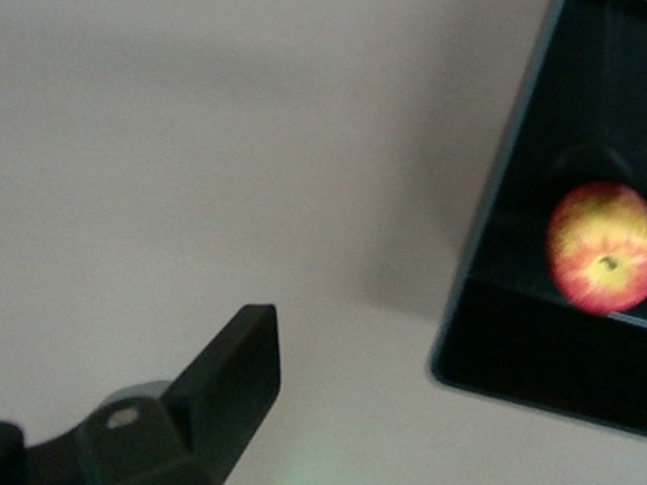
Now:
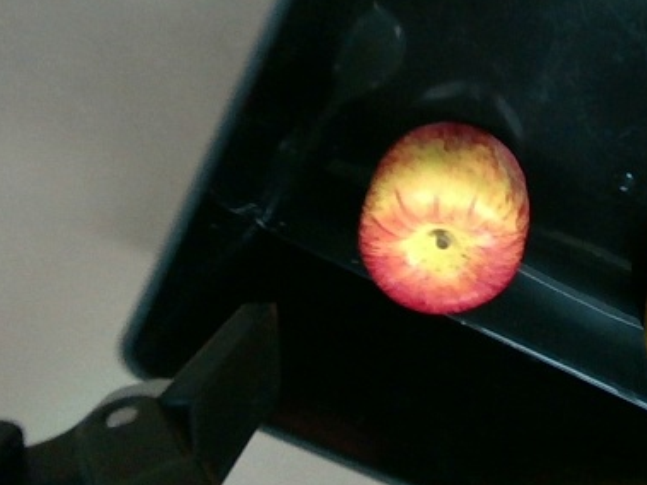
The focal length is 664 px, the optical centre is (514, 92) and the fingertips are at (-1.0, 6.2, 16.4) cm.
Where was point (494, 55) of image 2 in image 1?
[612, 129]
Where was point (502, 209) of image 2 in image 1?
out of view
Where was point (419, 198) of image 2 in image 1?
[593, 240]
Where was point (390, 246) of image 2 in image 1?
[578, 274]
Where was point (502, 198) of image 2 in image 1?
[646, 229]
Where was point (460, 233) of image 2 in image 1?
[621, 257]
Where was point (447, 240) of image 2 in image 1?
[614, 263]
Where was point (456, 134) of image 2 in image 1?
[602, 190]
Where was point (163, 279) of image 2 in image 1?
[450, 322]
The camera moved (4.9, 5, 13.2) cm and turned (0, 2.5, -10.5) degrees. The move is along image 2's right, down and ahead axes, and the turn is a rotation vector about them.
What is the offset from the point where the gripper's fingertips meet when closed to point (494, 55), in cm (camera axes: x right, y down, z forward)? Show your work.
In image 1: (612, 129)
Lens distortion: small
Without the rotation = (612, 129) rotated by (0, -2.5, 10.5) degrees = (574, 143)
Shift in y = 143 - 55 = 88 px
Pixels from centre = 143 - 92 = 51 px
Depth = (focal length * move down - pixels from centre * move ahead) / shift = (664 * 5 - 51 * 13.2) / 88 = (3320 - 673.2) / 88 = 2646.8 / 88 = 30.1 cm
Right of the camera = (x - centre x) * depth / focal length = (494 - 514) * 30.1 / 664 = -0.9 cm
Down from the camera = (y - centre y) * depth / focal length = (55 - 92) * 30.1 / 664 = -1.7 cm
Offset = (right, down, depth) - fingertips = (-0.9, -1.7, 30.1) - (-1.0, 6.2, 16.4) = (0.1, -7.9, 13.7) cm
Between the fingers? no
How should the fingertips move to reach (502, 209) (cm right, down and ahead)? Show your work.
In image 1: out of view, so can't triangulate
Depth: about 25.8 cm
Right of the camera = (x - centre x) * depth / focal length = (502 - 514) * 25.8 / 664 = -0.5 cm
Down from the camera = (y - centre y) * depth / focal length = (209 - 92) * 25.8 / 664 = 4.5 cm
Offset = (right, down, depth) - fingertips = (-0.5, 4.5, 25.8) - (-1.0, 6.2, 16.4) = (0.5, -1.7, 9.4) cm
Between the fingers? no
